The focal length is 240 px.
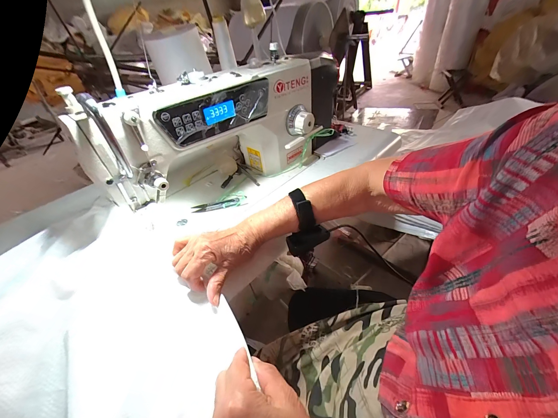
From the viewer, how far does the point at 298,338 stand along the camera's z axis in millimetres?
458

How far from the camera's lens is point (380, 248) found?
46.85 inches

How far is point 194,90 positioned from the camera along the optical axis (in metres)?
0.372

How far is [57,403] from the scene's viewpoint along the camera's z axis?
228 mm

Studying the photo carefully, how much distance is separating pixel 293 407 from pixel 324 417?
215 mm

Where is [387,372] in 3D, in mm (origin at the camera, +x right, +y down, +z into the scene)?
(115, 174, 257)

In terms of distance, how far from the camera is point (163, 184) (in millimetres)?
347

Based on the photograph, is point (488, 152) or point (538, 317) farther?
point (488, 152)

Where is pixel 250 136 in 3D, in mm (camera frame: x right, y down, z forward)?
(-56, -142, 478)

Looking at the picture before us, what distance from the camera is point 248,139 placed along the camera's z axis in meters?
0.498

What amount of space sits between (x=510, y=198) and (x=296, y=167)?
0.406 m

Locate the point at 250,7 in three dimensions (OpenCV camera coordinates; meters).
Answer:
(-0.067, -0.484, 0.582)

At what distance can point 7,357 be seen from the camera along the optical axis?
212 mm

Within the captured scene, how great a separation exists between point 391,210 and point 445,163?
0.117 metres

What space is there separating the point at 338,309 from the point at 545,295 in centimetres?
49.7

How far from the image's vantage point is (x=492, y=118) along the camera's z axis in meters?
0.948

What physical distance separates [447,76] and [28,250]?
2.624m

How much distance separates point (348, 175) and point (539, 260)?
0.730 ft

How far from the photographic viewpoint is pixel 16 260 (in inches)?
13.83

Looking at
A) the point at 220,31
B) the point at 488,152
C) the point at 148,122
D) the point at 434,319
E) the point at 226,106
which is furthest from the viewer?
the point at 220,31

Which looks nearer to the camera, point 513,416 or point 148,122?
point 513,416

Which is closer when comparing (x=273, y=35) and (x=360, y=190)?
(x=360, y=190)

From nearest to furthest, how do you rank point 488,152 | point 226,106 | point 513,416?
point 513,416 < point 488,152 < point 226,106
